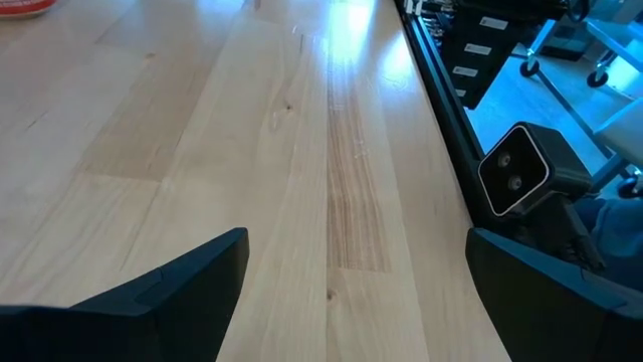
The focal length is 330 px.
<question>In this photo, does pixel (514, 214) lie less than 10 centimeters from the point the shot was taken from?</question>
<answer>no</answer>
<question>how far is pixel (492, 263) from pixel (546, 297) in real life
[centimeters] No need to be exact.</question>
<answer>Just about 2 centimeters.</answer>
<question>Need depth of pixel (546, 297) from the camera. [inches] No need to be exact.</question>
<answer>3 inches, roughly.</answer>
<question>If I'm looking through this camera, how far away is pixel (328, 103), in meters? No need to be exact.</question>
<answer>About 0.26 meters.</answer>
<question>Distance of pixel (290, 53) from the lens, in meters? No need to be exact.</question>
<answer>0.30 meters from the camera.</answer>
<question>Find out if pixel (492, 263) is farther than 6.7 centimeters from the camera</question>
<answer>yes</answer>
